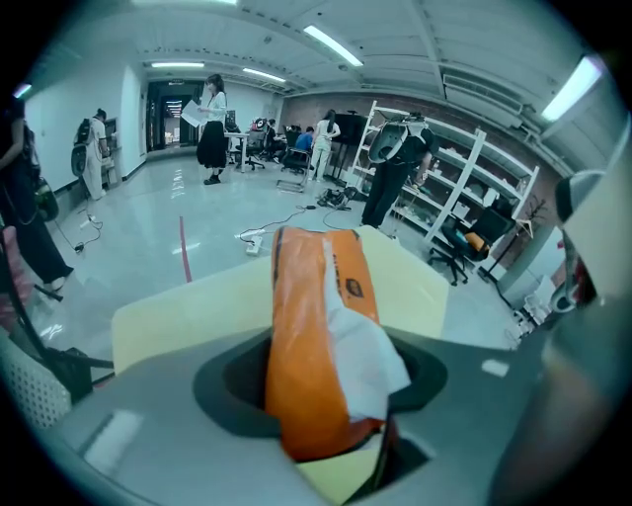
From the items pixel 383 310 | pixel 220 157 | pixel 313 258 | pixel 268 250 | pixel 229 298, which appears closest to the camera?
pixel 313 258

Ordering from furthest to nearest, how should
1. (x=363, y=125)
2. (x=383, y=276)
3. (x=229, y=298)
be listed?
(x=363, y=125)
(x=383, y=276)
(x=229, y=298)

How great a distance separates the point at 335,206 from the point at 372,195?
0.612 m

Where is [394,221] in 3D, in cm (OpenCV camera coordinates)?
(127.6, -53.6, 241.3)

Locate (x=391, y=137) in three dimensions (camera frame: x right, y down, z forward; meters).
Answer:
(0.658, -1.076, 1.113)

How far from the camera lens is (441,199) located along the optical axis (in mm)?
2228

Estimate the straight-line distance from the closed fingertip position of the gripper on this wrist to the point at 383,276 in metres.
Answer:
0.420

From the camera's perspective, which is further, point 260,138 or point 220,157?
point 260,138

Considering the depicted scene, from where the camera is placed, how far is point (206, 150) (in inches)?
59.40

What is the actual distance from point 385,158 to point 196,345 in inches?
64.49

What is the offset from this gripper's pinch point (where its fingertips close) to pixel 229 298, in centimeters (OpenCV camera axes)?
(-20.4, 4.6, 17.2)

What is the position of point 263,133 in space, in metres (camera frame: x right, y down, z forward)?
(-1.250, -2.565, 2.591)

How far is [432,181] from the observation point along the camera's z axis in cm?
225.8

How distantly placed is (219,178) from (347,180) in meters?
2.734

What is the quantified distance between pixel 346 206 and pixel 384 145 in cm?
118.6

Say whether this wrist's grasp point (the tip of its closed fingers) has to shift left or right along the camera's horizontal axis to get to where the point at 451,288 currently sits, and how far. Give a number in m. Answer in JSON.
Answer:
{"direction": "right", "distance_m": 1.439}

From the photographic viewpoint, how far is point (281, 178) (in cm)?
275.1

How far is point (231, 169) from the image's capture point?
8.619ft

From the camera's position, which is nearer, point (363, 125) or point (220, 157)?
point (220, 157)

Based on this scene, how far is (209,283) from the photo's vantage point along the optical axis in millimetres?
292

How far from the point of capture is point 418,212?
253.4cm

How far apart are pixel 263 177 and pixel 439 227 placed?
329.2cm

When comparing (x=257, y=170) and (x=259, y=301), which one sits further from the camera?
(x=257, y=170)

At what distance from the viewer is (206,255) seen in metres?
0.864

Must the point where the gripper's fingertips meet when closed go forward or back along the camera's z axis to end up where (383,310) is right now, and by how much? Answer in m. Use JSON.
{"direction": "forward", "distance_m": 0.257}

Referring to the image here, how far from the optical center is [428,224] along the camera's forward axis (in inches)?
90.59

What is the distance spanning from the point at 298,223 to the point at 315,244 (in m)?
1.431
